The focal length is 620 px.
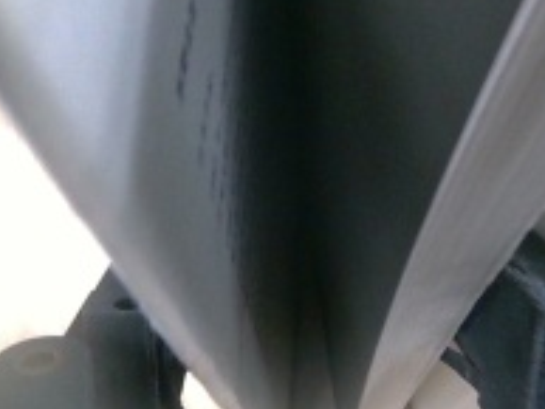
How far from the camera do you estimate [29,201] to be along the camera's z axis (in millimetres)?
273

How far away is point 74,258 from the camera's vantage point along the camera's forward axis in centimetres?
25.7

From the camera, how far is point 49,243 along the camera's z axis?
10.30 inches

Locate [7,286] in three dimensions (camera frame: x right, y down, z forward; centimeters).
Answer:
(-11.0, 3.4, 25.3)

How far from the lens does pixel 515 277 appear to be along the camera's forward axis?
0.262 feet

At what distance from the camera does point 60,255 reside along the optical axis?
0.846 ft

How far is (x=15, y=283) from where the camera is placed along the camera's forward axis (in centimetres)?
25.4

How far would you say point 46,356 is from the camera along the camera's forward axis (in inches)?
2.69

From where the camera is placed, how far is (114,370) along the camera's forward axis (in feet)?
0.253

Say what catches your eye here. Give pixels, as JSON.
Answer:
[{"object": "book", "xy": [238, 162]}]
